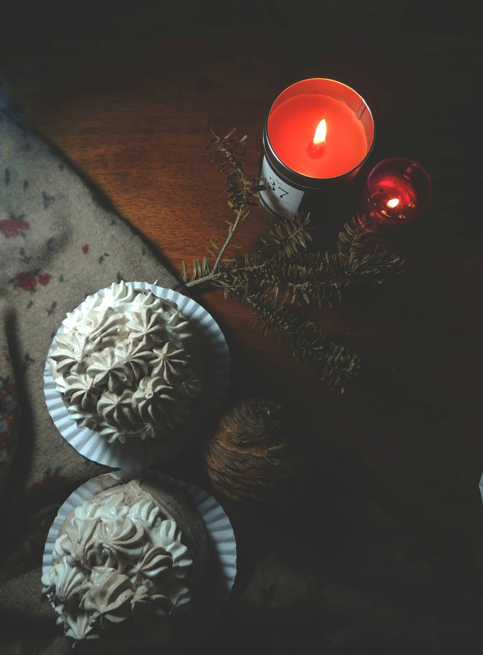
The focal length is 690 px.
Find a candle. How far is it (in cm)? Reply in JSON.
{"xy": [312, 143], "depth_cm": 45.1}
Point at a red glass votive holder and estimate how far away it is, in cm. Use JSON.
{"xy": [393, 195], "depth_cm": 47.3}
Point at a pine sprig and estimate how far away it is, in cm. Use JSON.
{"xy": [292, 271], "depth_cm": 44.2}
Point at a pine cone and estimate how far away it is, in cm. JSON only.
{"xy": [253, 451], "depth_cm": 42.4}
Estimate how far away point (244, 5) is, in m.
0.518
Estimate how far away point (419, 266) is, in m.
0.485
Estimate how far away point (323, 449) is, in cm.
47.1
